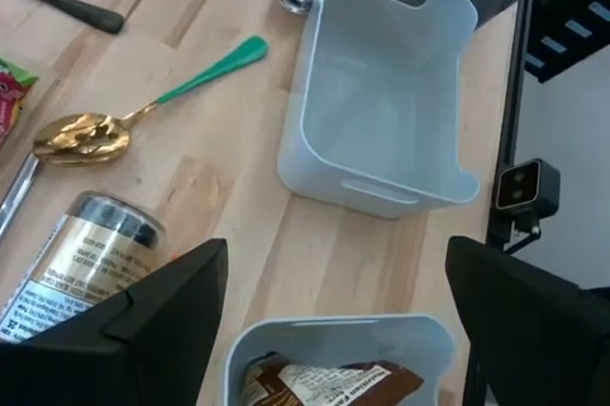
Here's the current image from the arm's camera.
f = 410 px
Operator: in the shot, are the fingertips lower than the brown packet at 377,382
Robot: No.
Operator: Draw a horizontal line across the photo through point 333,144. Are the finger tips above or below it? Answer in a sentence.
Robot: The finger tips appear below point 333,144 in the photo.
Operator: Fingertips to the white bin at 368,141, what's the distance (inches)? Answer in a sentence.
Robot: The distance separating the white bin at 368,141 from the fingertips is 10in.
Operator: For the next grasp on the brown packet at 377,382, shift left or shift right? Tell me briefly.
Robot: The brown packet is positioned to the gripper's right.
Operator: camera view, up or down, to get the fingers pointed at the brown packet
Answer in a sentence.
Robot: In the gripper's camera frame, the direction toward the brown packet is down.
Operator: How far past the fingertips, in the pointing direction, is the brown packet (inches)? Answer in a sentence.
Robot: In the pointing direction, the distance still to close between the jaws and the brown packet is 2in.
